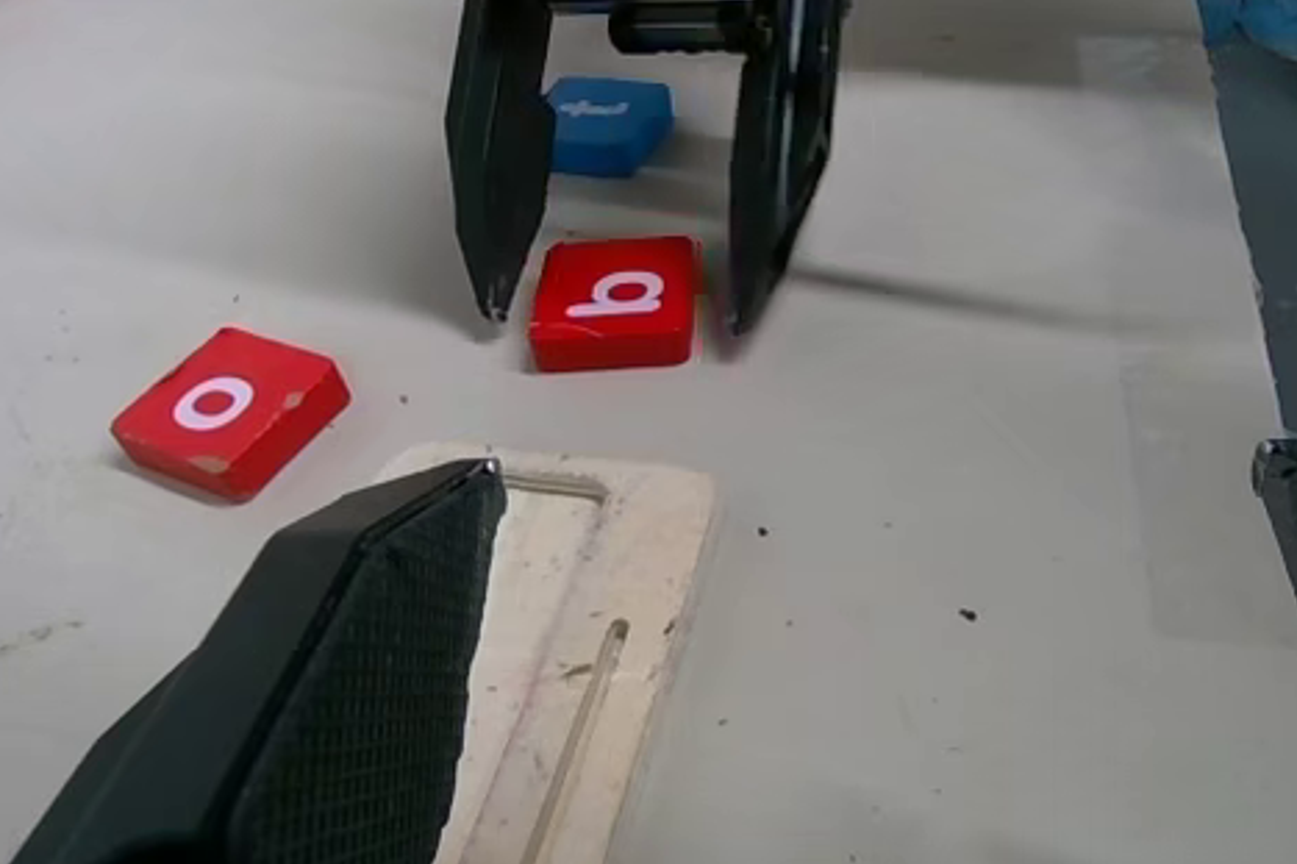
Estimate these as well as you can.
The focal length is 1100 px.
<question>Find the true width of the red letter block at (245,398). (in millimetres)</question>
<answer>approx. 32 mm</answer>
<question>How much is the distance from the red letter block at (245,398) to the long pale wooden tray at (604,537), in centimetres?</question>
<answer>approx. 7.7 cm</answer>
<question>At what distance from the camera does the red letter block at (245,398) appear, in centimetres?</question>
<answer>approx. 20.1 cm</answer>
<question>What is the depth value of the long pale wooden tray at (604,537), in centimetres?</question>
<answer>approx. 18.0 cm</answer>
